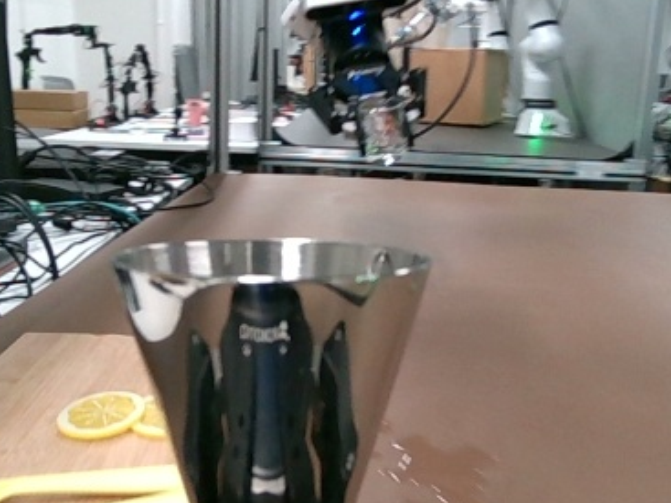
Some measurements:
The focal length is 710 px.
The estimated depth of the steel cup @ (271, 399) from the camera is 10 cm.
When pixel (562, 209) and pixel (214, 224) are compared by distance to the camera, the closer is pixel (214, 224).
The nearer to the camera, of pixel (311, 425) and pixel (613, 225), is pixel (311, 425).
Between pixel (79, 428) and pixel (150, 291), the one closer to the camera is pixel (150, 291).
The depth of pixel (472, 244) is 106 cm.
